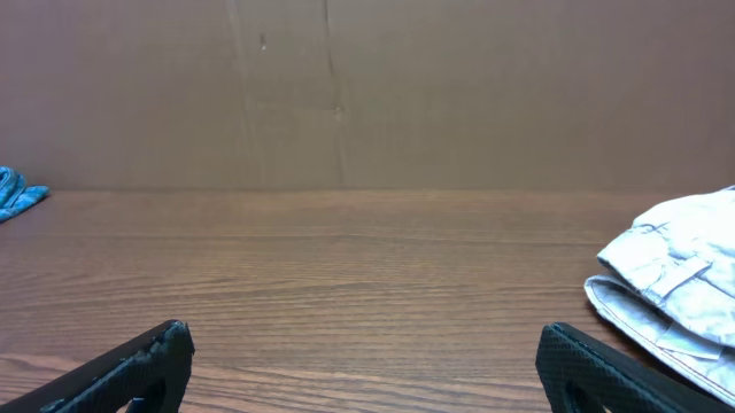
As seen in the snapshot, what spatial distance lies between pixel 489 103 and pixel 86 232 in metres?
0.632

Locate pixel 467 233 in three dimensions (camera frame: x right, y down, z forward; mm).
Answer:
(137, 38, 492)

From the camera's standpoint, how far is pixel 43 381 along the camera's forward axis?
0.312m

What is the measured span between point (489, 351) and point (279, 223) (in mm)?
341

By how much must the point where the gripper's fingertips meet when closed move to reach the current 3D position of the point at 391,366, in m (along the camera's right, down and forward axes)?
(0.022, 0.099, 0.213)

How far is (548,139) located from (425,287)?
13.06 inches

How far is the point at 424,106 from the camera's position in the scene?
1.851 feet

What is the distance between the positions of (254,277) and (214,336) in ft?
0.301

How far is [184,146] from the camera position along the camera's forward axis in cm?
63.8

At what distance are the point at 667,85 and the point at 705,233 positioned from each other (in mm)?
316

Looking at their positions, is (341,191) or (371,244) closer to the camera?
(371,244)

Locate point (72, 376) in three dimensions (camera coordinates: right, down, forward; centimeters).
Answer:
(-5.0, 3.0, 6.3)

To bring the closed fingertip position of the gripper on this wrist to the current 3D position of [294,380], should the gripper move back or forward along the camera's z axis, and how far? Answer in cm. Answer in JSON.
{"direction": "forward", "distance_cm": 20.5}

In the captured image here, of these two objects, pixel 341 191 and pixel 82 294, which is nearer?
pixel 82 294

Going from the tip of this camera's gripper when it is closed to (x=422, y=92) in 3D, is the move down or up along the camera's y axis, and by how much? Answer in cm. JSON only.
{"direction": "up", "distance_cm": 20.3}

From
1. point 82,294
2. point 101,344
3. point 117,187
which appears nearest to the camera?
point 101,344

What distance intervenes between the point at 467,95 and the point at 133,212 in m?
0.562

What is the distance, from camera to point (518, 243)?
46.2cm

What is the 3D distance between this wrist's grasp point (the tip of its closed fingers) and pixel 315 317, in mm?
285

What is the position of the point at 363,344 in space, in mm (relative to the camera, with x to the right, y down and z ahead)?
(-1, 124, 330)

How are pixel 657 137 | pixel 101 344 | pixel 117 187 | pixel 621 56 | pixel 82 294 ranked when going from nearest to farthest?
pixel 101 344 < pixel 82 294 < pixel 621 56 < pixel 657 137 < pixel 117 187

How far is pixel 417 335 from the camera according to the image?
13.25 inches

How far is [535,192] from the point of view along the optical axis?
0.594m

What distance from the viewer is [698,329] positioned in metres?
0.264

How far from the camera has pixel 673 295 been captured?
28.7 centimetres

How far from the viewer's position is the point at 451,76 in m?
0.542

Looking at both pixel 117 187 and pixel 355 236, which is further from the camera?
pixel 117 187
